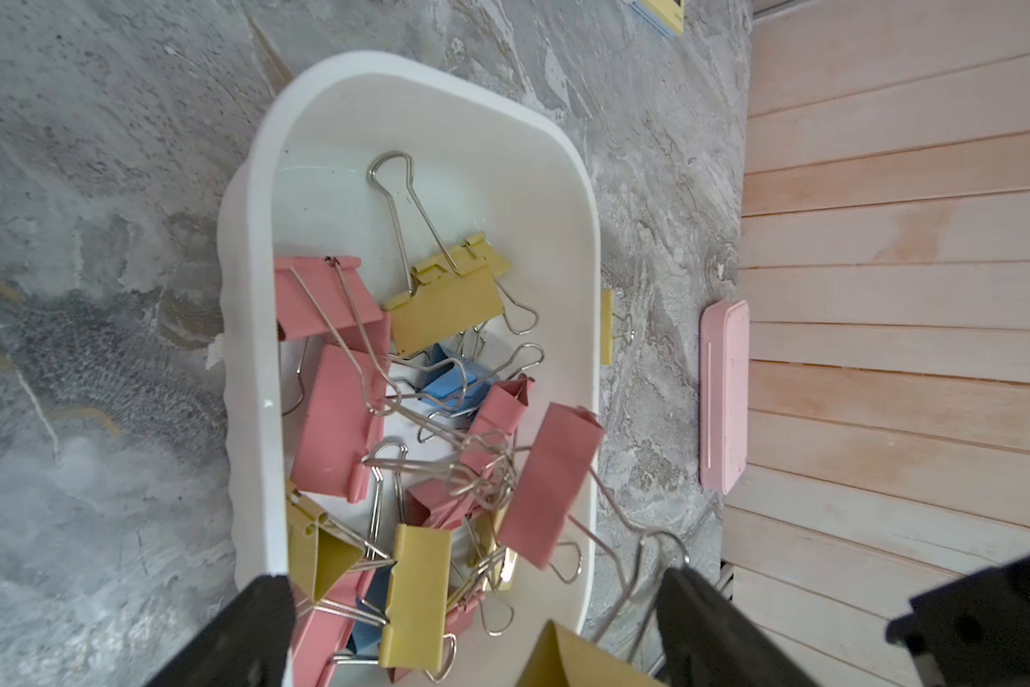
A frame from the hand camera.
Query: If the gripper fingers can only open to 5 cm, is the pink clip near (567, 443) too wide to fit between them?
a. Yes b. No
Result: b.
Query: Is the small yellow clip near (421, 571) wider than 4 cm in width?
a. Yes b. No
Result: b.
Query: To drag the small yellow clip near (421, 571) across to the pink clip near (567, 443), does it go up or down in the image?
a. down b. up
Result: b.
